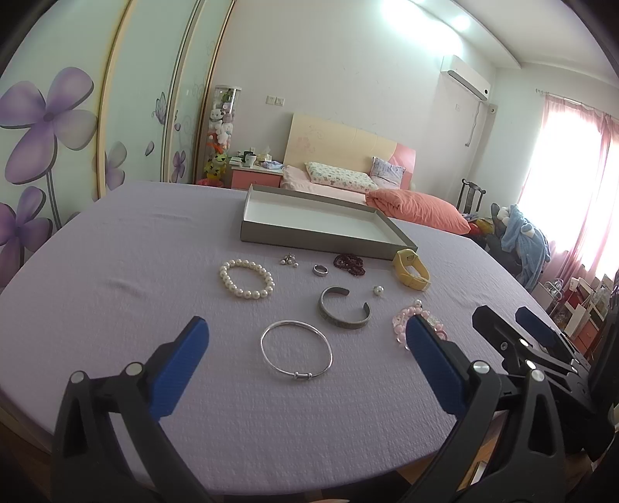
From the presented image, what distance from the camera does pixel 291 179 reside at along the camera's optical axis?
1.921 m

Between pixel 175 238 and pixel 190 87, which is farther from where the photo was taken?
pixel 190 87

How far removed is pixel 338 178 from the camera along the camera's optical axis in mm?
2006

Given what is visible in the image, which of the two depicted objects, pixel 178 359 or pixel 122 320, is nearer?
pixel 178 359

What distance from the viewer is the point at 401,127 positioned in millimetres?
2293

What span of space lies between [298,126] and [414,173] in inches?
59.91

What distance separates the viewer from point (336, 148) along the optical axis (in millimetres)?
2256

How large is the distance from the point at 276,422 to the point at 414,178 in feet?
9.936

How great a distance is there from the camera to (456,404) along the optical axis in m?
0.057

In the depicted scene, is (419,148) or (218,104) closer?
(218,104)

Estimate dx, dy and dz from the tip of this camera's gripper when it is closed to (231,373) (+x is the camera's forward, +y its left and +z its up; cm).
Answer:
(4.6, 6.5, -6.8)

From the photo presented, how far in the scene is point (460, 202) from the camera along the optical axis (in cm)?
248.8

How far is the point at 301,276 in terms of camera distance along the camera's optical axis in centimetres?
32.3

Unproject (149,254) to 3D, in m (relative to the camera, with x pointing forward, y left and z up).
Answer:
(0.275, 0.220, -0.002)

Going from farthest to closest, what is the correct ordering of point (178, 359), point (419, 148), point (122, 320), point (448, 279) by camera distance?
point (419, 148), point (448, 279), point (122, 320), point (178, 359)

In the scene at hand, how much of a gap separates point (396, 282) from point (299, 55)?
7.889 feet

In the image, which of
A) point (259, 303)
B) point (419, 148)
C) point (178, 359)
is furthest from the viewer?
point (419, 148)

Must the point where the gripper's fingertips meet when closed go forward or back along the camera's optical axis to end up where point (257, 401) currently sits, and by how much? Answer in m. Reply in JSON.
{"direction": "forward", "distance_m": 0.029}

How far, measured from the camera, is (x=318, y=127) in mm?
2123

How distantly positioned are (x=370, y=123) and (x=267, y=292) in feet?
8.282

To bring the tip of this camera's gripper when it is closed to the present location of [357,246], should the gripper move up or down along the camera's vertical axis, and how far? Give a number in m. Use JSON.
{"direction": "up", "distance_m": 0.045}

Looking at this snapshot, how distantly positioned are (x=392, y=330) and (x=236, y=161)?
6.624 ft

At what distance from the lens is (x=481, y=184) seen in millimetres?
2533

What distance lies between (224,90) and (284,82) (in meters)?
0.591

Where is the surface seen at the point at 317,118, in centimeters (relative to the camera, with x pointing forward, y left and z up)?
(207.7, -9.2, 131.3)

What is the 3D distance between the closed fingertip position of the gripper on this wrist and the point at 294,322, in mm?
121

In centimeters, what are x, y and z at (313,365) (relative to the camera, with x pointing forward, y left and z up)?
(20.6, -0.4, -10.5)
